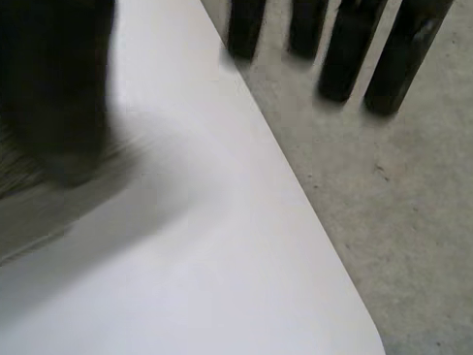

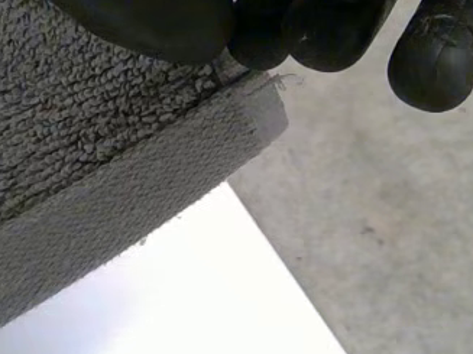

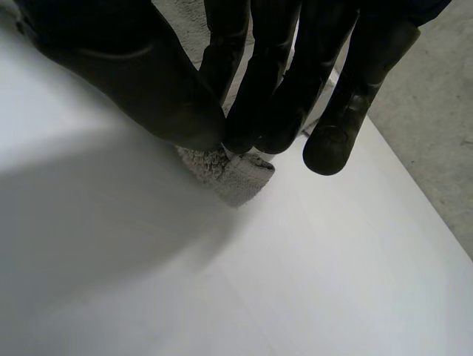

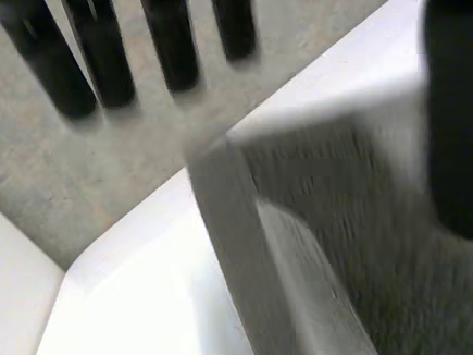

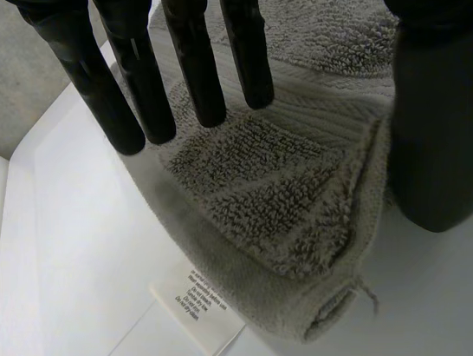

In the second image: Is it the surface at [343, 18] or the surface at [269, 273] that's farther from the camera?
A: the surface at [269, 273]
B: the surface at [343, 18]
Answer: A: the surface at [269, 273]
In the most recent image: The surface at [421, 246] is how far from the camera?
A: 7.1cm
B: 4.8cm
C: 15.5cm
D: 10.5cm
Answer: D: 10.5cm
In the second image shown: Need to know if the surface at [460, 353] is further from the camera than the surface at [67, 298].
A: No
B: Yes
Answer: B: Yes
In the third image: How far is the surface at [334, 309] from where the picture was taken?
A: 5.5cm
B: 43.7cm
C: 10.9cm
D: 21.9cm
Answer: D: 21.9cm
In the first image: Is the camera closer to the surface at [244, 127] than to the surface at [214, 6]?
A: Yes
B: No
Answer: A: Yes
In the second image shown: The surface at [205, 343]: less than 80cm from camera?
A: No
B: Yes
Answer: B: Yes
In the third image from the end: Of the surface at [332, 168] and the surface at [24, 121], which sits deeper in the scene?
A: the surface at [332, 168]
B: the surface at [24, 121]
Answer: B: the surface at [24, 121]
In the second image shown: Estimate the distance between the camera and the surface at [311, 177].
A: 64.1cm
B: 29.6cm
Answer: A: 64.1cm
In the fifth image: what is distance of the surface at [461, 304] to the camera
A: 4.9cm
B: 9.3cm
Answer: B: 9.3cm
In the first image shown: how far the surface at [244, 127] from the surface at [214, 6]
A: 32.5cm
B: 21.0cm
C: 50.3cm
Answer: B: 21.0cm
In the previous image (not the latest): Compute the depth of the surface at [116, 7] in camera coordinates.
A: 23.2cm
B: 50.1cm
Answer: B: 50.1cm
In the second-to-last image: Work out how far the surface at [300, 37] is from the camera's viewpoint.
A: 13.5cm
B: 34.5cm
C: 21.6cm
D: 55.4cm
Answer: D: 55.4cm
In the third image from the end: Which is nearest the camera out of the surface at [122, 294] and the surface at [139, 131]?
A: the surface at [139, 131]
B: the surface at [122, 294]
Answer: B: the surface at [122, 294]
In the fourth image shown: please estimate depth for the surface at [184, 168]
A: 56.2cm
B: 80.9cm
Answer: A: 56.2cm
